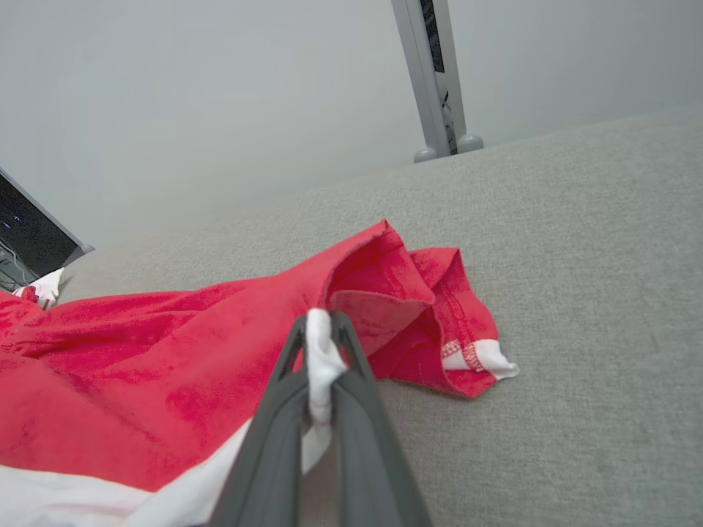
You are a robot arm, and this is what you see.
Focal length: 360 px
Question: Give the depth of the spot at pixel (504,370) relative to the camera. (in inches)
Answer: Around 6.6 inches.

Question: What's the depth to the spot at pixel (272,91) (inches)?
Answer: I'd estimate 23.7 inches.

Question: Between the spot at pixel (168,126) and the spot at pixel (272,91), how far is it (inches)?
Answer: Straight line: 8.9 inches.

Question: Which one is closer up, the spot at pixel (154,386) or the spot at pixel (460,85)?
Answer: The spot at pixel (154,386) is the nearer one.

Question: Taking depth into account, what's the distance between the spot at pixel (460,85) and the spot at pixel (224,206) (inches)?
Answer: Somewhere around 19.9 inches.

